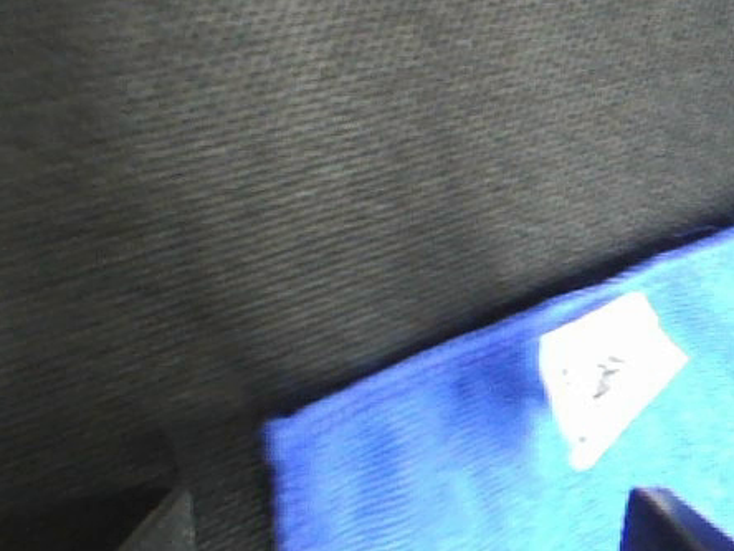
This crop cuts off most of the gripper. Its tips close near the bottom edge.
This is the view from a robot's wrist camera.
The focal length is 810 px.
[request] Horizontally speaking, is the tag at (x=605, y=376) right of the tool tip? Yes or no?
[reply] Yes.
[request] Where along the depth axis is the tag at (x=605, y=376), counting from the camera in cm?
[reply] Approx. 15.1 cm.
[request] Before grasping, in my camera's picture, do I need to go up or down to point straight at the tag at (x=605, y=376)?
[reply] Up.
